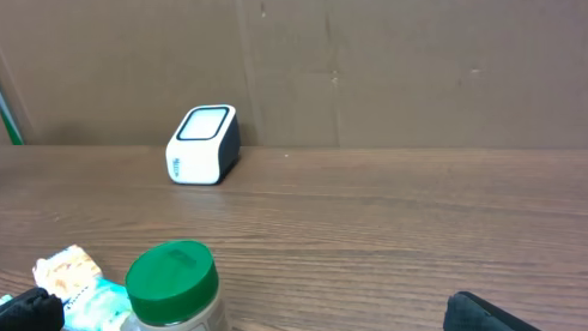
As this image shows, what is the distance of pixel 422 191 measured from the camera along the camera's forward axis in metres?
0.50

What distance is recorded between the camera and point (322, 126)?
2.132 ft

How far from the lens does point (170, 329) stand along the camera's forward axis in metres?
0.26

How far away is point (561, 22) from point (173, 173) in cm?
54.6

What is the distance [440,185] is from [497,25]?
21.5cm

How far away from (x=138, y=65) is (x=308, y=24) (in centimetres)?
34.3

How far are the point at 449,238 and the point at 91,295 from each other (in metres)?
0.35

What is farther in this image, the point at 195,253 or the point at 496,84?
the point at 496,84

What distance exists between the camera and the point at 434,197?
1.582 ft

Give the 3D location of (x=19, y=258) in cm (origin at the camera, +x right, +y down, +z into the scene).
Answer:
(-34.5, 11.7, 45.7)

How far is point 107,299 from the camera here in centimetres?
32.5

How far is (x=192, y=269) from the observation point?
0.27 meters

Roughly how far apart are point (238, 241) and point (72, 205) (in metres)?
0.31

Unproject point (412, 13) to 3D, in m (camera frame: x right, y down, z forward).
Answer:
(0.158, -0.204, 0.536)

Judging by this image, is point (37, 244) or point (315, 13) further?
point (315, 13)

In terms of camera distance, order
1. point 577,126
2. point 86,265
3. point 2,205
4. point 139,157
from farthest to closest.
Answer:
point 139,157 → point 2,205 → point 577,126 → point 86,265

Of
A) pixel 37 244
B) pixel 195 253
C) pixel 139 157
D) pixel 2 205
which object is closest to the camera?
pixel 195 253

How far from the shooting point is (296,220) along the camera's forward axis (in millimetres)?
470

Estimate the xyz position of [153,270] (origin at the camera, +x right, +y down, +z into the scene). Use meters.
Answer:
(-0.103, 0.077, 0.276)

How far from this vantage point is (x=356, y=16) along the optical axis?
0.56 m

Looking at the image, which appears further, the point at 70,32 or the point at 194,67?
the point at 70,32

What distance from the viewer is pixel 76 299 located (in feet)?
1.10

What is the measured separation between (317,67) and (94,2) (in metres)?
0.44
